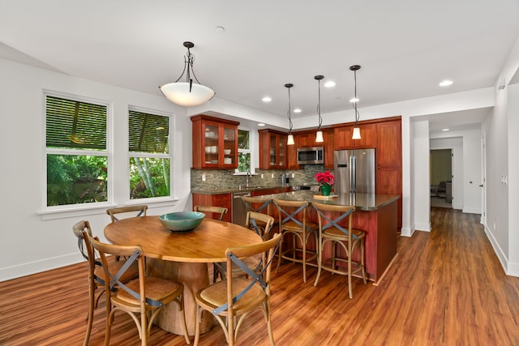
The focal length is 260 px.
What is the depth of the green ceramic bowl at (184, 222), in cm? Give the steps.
Endpoints: (159, 219), (205, 217)
True size ≈ 38.1 cm
Apparent size = √((205 − 159)² + (219 − 217)²) = 46 px
Depth = focal length × true size / apparent size = 260 × 38.1 / 46 = 215.3 cm
